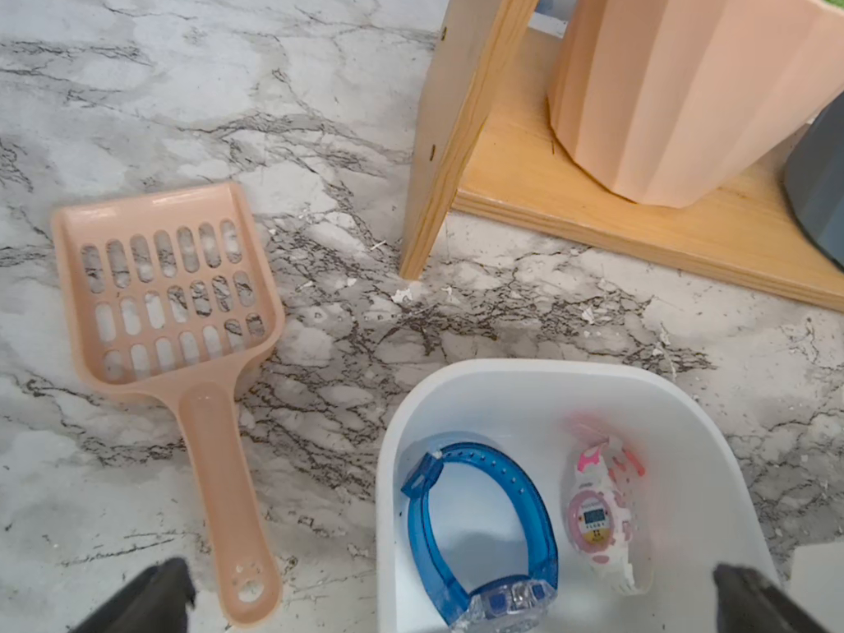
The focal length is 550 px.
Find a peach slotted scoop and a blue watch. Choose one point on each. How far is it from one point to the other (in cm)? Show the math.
Peach slotted scoop: pixel (168, 284), depth ≈ 28.1 cm
Blue watch: pixel (502, 607), depth ≈ 21.5 cm
Offset in the image plane ≈ 20.0 cm
Depth offset = 28.1 - 21.5 = 6.6 cm
Distance = sqrt(offset in the image plane^2 + depth offset^2) = sqrt(20.0^2 + 6.6^2) = 21.1 cm
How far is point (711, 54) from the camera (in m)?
0.215
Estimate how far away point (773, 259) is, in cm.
31.2
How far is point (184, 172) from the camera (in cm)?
32.0
